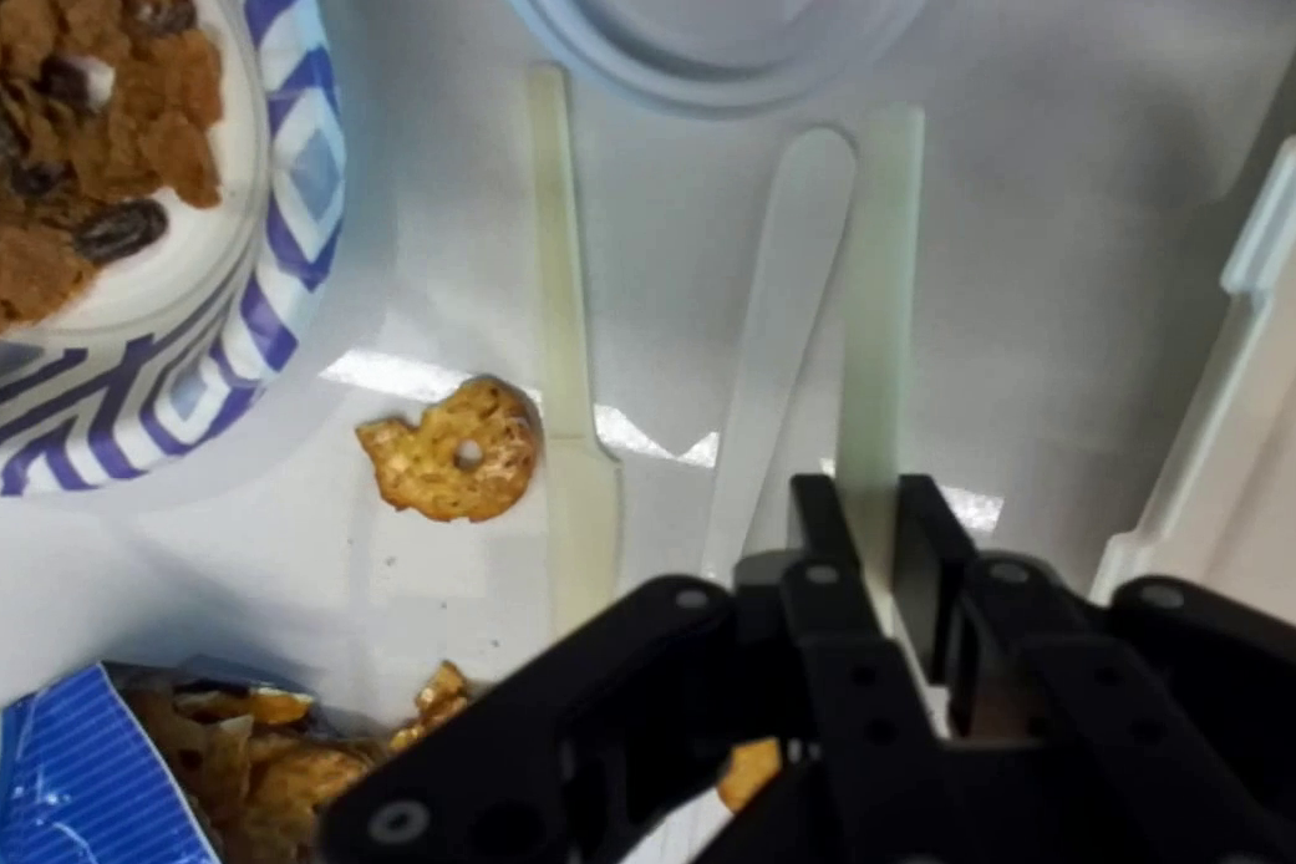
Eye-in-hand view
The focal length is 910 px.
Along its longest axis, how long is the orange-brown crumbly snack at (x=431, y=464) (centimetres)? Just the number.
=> 4.2
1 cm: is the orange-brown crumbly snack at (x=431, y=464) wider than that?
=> Yes
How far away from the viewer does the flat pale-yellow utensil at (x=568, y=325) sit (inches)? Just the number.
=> 8.2
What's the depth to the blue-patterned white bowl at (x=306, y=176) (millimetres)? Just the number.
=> 164
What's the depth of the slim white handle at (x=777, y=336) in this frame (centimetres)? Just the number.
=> 21.0
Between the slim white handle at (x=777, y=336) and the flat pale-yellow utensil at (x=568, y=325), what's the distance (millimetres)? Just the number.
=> 48
